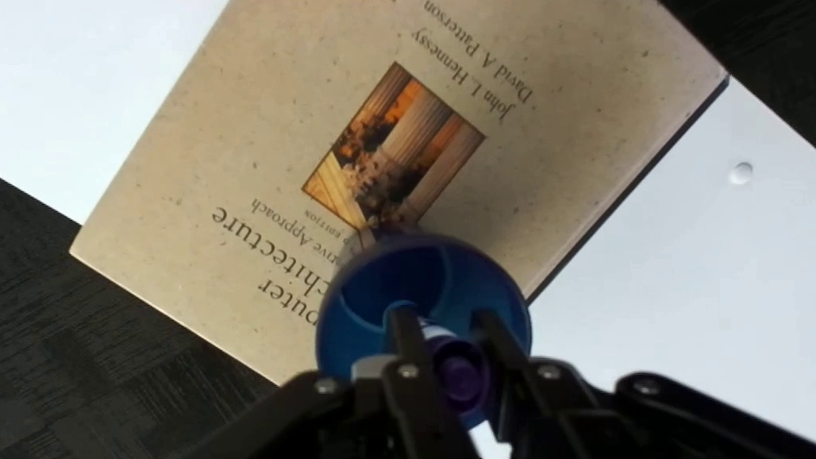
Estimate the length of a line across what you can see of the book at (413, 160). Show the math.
Real size ≈ 18.8 cm
Edges: (213, 28), (562, 259)
Apparent size = √((562 − 213)² + (259 − 28)²) = 419 px
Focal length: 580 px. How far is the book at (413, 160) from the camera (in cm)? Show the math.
Depth = focal length × real size ÷ apparent size = 580 × 18.8 ÷ 419 = 26.0 cm
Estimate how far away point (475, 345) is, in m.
0.154
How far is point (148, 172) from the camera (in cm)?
25.7
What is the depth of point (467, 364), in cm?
15.0
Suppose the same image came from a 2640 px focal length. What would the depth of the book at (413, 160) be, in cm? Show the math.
Depth = focal length × real size ÷ apparent size = 2640 × 18.8 ÷ 419 = 118.5 cm
